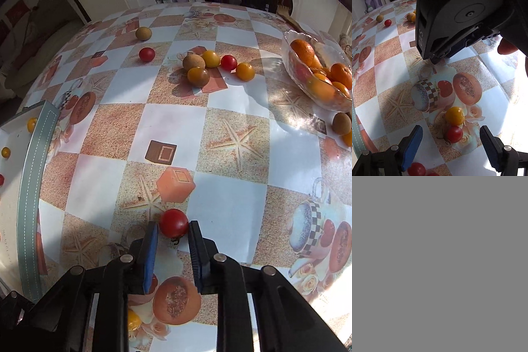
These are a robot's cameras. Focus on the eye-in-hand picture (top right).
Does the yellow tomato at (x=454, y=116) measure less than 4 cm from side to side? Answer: yes
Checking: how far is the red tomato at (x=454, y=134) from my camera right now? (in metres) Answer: 0.117 m
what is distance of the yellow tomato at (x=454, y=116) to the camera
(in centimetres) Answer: 12.4 cm
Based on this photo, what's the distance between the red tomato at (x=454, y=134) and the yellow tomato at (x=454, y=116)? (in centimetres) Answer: 2.1 cm
